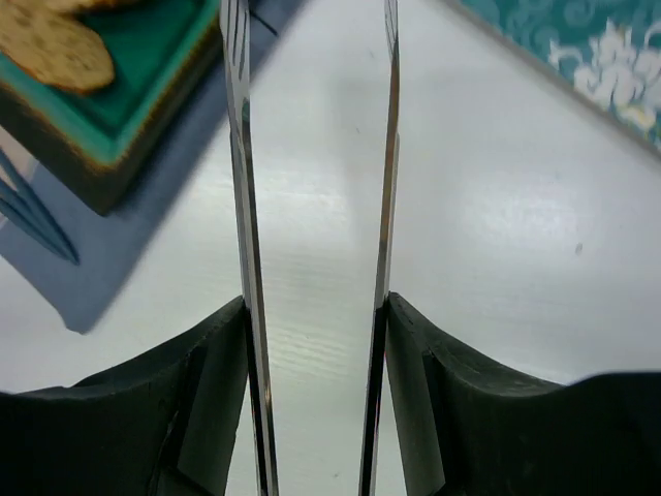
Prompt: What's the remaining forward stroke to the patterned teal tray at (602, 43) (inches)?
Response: 6.3 inches

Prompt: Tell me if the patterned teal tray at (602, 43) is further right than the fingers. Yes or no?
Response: Yes

